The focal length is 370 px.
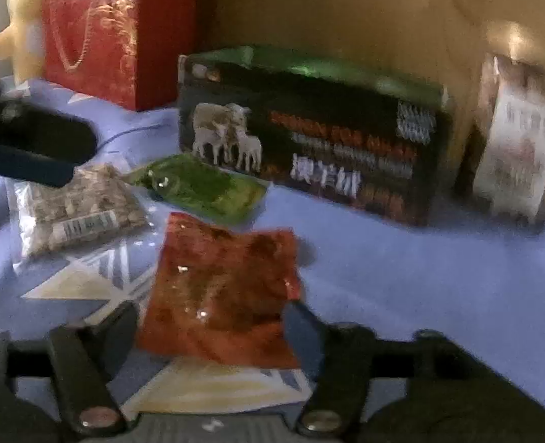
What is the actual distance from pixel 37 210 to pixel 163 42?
271mm

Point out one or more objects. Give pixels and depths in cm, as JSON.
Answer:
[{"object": "green packet", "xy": [205, 184], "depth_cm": 23.7}, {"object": "black box", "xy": [311, 148], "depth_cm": 24.8}, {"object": "red-orange snack packet", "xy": [225, 284], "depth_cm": 16.1}, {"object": "red gift bag", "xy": [119, 21], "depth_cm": 34.3}]

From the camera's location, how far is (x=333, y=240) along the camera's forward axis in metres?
0.22

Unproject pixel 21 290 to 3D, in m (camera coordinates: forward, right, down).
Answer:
(0.150, -0.120, 0.034)

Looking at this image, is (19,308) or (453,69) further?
(453,69)

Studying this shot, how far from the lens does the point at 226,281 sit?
0.534 ft

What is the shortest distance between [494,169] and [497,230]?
0.163 ft

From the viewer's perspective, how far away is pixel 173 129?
0.33 m

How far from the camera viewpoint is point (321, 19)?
375 mm

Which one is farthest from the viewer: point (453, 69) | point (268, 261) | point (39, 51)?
point (39, 51)

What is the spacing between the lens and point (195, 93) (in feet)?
0.86

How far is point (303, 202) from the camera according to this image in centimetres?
25.3

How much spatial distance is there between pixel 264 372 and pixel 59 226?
0.14 m

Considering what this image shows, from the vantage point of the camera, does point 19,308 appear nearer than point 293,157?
Yes

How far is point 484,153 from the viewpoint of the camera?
0.27 metres

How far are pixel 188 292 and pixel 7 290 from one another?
0.305 feet

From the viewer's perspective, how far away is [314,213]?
0.794 ft

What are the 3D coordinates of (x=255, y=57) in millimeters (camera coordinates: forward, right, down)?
(343, -12, -159)
